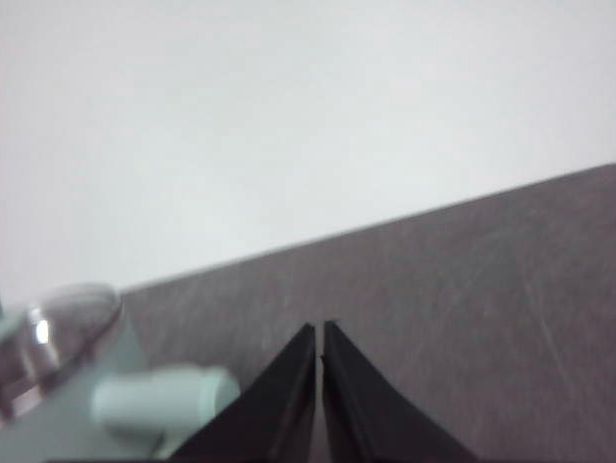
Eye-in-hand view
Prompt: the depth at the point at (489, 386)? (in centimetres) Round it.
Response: 34

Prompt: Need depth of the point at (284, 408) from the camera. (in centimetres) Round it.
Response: 8

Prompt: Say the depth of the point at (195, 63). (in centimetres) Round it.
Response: 69

